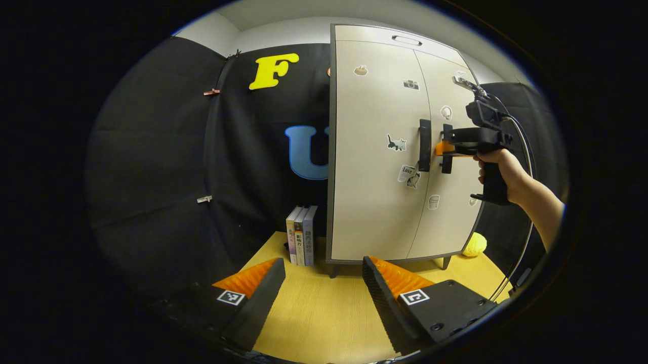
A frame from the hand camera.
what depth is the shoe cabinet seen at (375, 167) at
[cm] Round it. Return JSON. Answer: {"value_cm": 39}
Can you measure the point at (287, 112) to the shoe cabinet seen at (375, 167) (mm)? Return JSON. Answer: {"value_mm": 600}
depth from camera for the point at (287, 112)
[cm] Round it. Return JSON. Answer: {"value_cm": 74}
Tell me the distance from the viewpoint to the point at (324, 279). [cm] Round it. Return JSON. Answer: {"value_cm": 53}
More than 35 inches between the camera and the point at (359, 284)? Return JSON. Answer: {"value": false}
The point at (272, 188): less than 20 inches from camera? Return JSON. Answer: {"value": false}
